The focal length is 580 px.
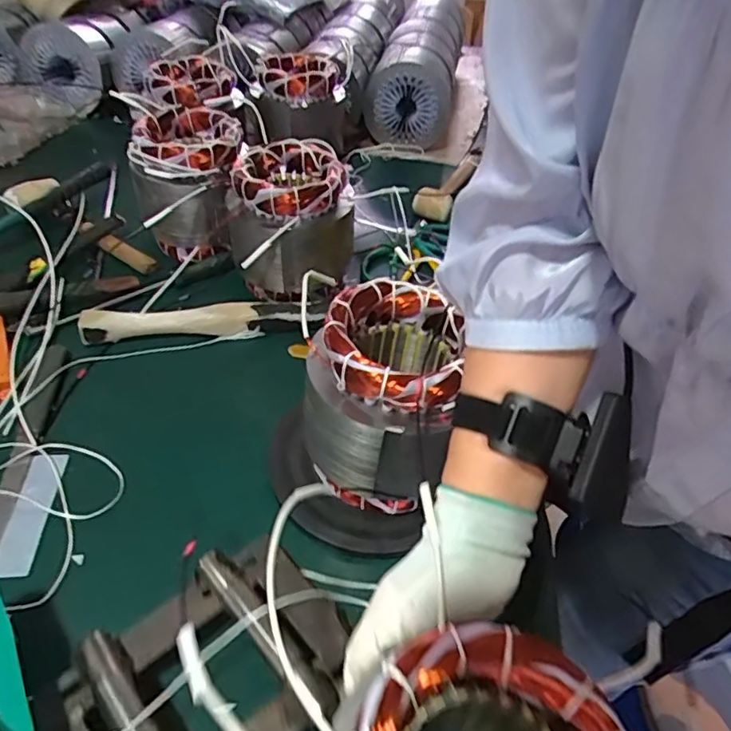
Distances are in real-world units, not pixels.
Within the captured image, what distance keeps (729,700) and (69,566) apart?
0.764 metres

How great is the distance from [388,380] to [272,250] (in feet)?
1.018

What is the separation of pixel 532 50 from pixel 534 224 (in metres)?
0.086

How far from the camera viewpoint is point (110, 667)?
1.227 ft

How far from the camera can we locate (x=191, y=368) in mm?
659

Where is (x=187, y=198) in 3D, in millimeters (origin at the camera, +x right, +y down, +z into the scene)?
(-215, -202, 698)

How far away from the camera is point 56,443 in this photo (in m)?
0.552

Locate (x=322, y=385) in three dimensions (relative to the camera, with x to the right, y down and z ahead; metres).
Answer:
(-0.034, 0.016, 0.464)

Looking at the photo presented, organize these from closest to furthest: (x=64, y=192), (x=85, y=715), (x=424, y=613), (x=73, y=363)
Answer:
(x=424, y=613) → (x=85, y=715) → (x=73, y=363) → (x=64, y=192)

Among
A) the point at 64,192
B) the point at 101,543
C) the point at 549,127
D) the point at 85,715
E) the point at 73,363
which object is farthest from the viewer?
the point at 64,192

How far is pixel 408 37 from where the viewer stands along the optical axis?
1214mm

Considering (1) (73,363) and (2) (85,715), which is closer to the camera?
(2) (85,715)

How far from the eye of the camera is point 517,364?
329 mm

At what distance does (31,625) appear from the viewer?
43.4cm

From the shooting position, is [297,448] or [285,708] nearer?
[285,708]

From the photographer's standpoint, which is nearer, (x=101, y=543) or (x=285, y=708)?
(x=285, y=708)

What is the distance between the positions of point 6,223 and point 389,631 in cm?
75.8

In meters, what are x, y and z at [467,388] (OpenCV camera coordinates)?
(0.060, 0.013, 0.342)

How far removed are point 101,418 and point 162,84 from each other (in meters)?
0.564

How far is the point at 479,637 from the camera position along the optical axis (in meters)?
0.280

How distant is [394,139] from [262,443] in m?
0.725

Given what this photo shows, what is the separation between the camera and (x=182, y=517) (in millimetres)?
518

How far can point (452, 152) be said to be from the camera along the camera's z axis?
114.3 cm
